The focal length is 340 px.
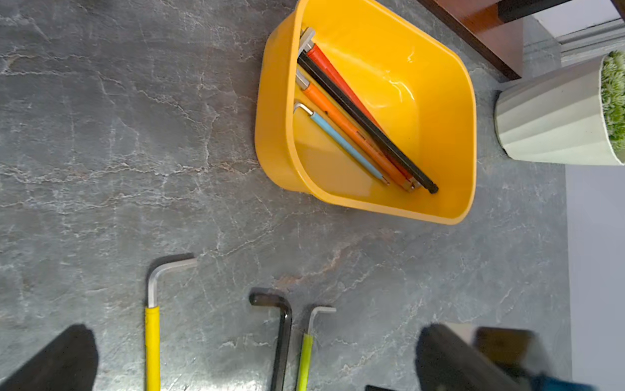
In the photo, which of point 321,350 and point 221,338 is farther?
point 321,350

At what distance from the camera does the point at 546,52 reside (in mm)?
726

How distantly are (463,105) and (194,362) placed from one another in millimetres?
338

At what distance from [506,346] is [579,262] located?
2.202 feet

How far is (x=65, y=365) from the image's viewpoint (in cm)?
8.2

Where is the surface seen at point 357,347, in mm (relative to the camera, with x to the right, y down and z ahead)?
(38, 134, 359)

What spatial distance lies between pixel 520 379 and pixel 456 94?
0.279 metres

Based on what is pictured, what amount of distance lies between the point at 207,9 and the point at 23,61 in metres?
0.135

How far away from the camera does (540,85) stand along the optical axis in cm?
51.2

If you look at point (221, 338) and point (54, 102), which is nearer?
point (54, 102)

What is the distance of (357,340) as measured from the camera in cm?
35.9

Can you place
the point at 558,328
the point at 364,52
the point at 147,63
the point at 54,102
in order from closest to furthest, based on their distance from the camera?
the point at 54,102 < the point at 147,63 < the point at 364,52 < the point at 558,328

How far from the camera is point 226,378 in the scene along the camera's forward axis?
266mm

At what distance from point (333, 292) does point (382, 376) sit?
0.107 metres

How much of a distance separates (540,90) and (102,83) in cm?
54.3

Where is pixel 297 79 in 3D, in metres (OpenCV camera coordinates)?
(-0.014, -0.099, 0.301)

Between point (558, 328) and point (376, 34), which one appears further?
point (558, 328)

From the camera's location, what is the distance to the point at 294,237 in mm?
308

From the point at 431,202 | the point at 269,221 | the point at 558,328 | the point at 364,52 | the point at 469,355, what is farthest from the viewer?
the point at 558,328

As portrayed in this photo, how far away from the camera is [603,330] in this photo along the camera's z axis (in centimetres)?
70.3

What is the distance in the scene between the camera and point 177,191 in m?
0.235

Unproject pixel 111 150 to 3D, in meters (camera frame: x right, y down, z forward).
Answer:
(-0.134, -0.027, 0.204)

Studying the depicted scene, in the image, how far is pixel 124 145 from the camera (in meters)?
0.209
